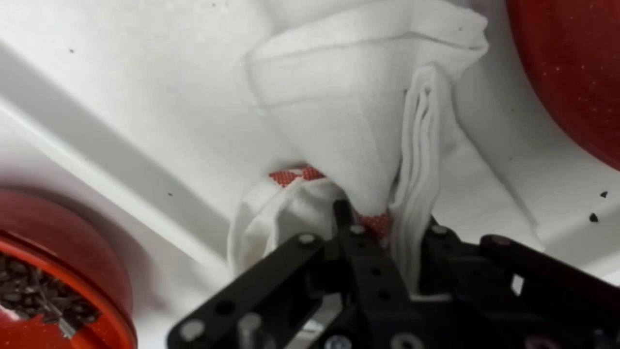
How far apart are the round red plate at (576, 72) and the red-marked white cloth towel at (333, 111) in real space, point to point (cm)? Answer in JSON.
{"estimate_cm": 9.5}
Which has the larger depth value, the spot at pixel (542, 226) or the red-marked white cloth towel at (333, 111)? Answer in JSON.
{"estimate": "spot at pixel (542, 226)"}
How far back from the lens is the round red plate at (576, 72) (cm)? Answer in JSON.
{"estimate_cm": 13.9}
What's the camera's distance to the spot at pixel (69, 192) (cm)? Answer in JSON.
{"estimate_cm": 21.8}
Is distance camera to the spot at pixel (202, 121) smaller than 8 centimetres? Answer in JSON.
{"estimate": false}
